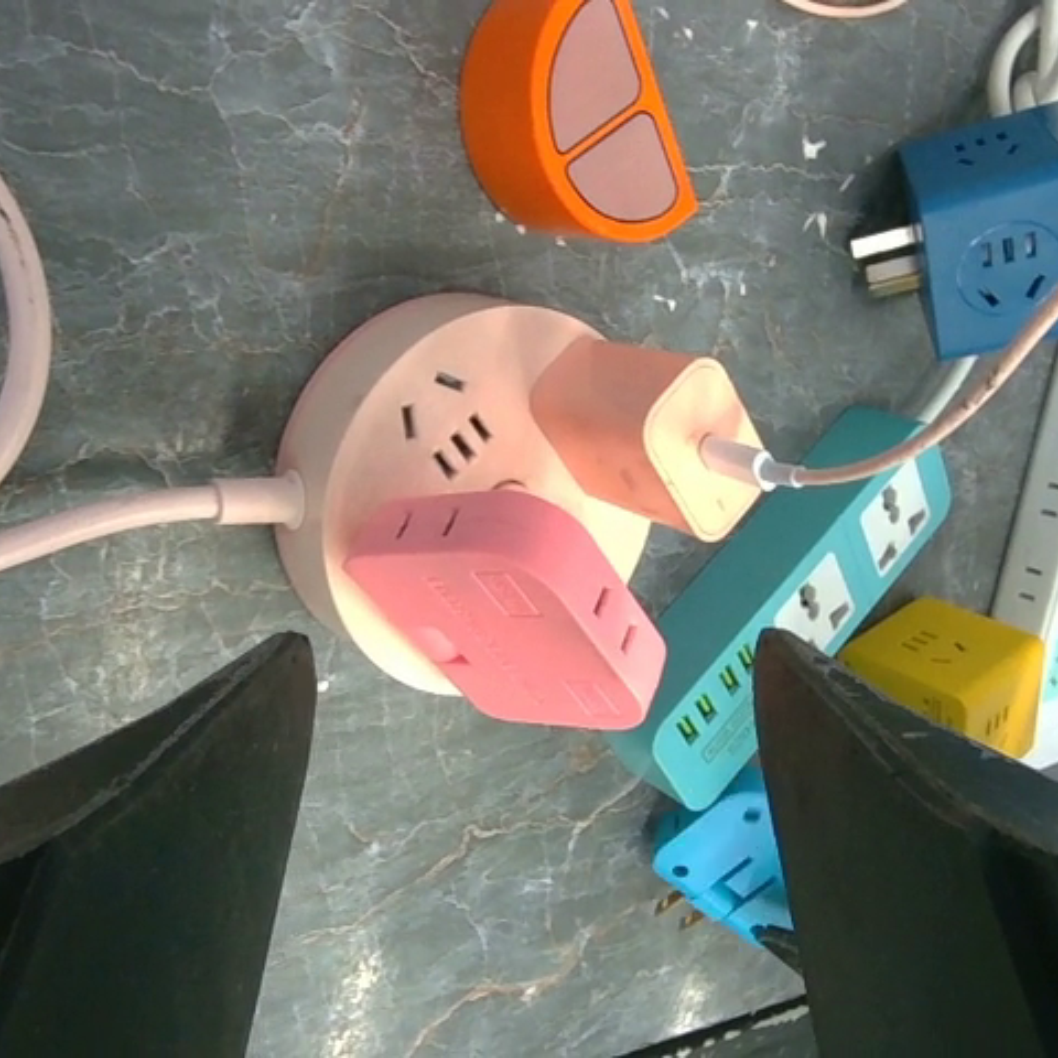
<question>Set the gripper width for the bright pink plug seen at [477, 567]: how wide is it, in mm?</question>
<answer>68 millimeters</answer>
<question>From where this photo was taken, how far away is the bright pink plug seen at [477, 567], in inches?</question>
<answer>7.4 inches</answer>
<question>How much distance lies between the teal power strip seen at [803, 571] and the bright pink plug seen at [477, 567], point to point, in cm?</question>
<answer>16.4 centimeters</answer>
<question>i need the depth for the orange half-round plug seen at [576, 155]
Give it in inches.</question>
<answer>8.6 inches</answer>
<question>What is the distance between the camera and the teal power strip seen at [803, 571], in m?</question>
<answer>0.318 meters</answer>
